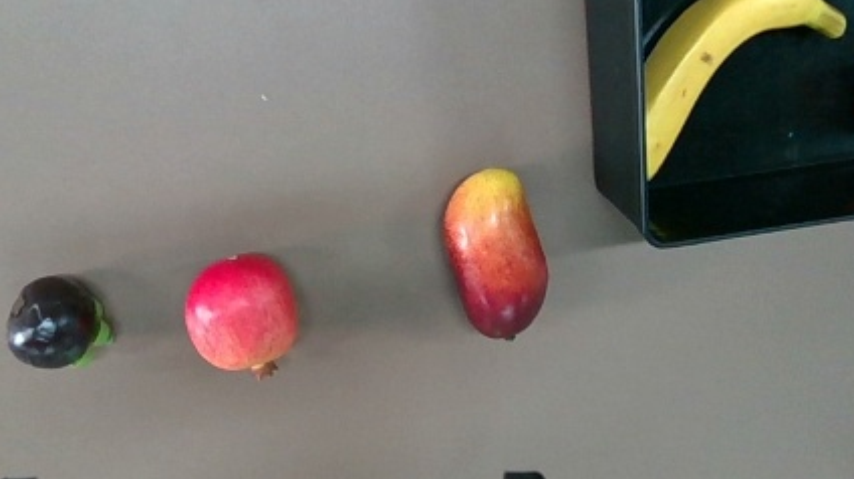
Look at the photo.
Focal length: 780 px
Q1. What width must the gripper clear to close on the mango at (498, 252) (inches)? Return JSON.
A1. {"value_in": 2.5}

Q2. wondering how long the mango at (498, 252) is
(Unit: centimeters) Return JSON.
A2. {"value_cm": 11.2}

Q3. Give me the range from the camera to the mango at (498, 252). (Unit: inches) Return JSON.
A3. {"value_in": 20.6}

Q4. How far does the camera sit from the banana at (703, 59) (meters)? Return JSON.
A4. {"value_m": 0.517}

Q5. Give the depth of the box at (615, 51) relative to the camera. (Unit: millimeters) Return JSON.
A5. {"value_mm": 486}

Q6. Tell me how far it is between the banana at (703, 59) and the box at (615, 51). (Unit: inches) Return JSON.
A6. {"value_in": 3.0}

